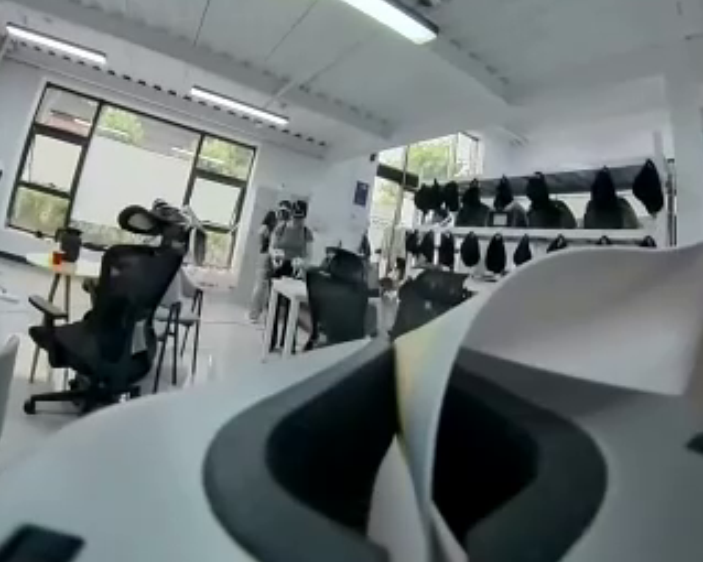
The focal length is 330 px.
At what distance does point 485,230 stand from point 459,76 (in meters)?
1.369

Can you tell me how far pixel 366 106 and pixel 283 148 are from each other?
1.625m

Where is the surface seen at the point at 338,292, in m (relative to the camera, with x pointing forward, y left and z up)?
(1.846, 0.071, -0.061)

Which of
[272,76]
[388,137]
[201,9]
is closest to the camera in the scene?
[201,9]

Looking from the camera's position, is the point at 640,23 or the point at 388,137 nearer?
the point at 640,23

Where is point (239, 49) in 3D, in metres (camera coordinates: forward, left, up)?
(2.680, 1.186, 2.193)

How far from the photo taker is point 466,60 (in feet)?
7.108

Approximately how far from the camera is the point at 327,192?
4.796 metres

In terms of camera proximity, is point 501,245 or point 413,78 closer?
point 501,245

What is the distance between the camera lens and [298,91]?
336.9cm

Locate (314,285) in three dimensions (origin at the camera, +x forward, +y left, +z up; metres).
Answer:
(1.982, 0.217, -0.029)

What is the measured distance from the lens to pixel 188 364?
2.631m

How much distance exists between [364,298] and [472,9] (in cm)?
202.8

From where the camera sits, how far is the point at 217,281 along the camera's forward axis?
4.688 m

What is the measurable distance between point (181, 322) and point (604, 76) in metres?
3.684

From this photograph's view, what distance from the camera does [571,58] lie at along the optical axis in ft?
6.165

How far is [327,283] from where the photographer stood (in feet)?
6.231

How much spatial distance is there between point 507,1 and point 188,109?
425.7 centimetres

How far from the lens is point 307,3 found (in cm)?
186.7

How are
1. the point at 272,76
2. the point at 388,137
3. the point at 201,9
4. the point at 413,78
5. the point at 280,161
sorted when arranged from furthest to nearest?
the point at 280,161
the point at 388,137
the point at 272,76
the point at 413,78
the point at 201,9

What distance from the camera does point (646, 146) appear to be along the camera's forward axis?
4.268 meters

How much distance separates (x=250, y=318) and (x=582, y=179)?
3.838 m

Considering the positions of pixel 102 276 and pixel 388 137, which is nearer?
pixel 102 276
